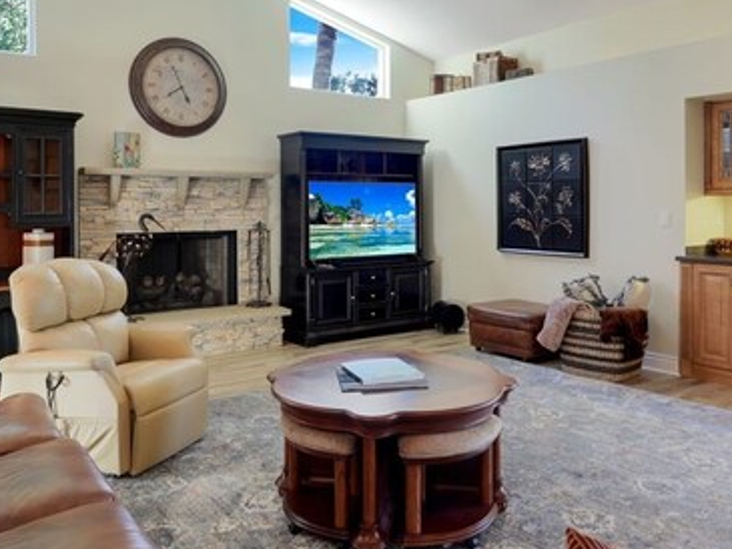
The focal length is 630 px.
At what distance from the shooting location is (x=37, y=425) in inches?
100

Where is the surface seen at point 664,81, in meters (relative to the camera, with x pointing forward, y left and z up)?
(4.76, -2.35, 1.52)

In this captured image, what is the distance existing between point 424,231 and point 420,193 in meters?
0.48

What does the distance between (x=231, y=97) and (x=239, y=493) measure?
4.23 meters

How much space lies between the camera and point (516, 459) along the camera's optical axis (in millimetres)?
3284

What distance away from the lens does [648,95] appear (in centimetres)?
488

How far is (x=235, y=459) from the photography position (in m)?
3.40

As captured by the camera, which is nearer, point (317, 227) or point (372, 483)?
point (372, 483)

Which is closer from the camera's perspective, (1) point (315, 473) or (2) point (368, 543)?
(2) point (368, 543)

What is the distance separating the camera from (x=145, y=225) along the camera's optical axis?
5782 mm

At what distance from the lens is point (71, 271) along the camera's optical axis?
3.59 meters

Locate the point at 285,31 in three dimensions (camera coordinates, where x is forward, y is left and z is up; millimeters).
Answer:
(6410, 830, 2539)

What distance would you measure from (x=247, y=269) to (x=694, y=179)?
412 centimetres

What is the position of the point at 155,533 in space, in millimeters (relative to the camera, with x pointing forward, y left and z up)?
(2668, 834, -1024)

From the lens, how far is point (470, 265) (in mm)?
6706

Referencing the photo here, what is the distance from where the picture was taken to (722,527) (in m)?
2.57

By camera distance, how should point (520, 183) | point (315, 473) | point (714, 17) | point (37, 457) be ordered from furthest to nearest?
1. point (520, 183)
2. point (714, 17)
3. point (315, 473)
4. point (37, 457)

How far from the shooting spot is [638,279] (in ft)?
16.4

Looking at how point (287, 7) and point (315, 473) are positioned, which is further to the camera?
point (287, 7)

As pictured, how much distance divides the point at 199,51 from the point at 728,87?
453cm

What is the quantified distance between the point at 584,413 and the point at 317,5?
4938 millimetres

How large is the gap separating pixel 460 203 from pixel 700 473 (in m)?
4.10

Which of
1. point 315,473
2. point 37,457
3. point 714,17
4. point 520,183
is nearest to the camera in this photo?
point 37,457
